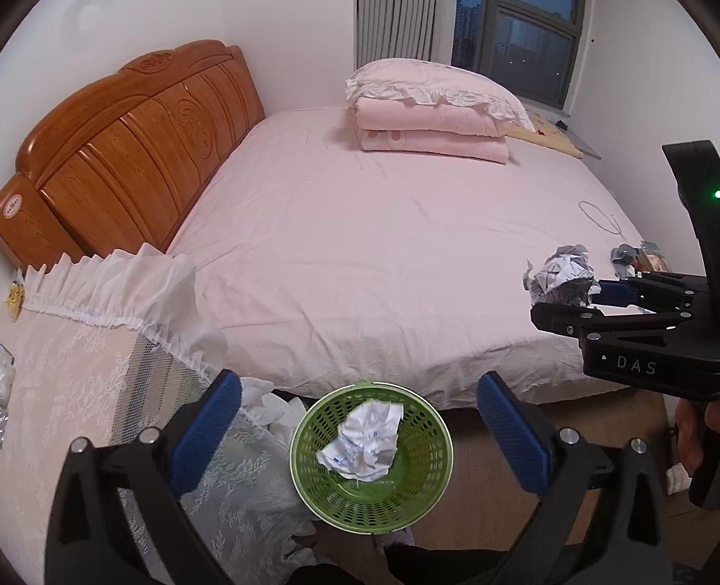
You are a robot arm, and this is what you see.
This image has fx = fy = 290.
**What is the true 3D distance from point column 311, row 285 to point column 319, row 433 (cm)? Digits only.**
32.0

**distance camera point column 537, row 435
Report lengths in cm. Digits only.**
6.6

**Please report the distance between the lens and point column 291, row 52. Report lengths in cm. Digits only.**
113.9

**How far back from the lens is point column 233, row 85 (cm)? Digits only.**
101.3

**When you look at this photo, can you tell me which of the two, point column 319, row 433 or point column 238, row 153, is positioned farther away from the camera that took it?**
point column 238, row 153

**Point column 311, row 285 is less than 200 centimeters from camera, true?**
yes

